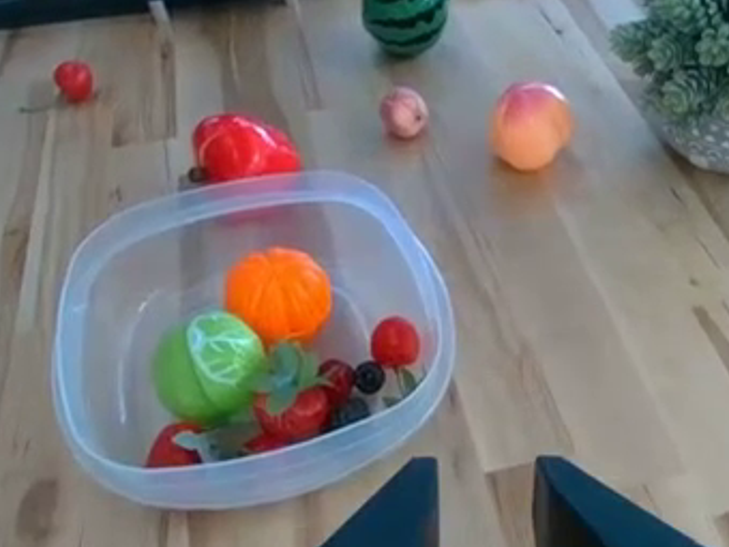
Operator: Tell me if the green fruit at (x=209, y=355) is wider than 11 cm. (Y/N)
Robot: N
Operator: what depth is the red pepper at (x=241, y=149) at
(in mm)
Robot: The red pepper at (x=241, y=149) sits about 389 mm away.
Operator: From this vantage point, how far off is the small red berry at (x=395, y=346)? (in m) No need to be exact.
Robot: Approximately 0.33 m.
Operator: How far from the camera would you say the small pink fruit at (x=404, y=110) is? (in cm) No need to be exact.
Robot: 45 cm.
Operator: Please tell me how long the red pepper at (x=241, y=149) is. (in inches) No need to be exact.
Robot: It comes to about 2 in.
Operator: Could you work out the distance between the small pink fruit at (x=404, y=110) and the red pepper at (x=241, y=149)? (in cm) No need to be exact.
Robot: About 12 cm apart.
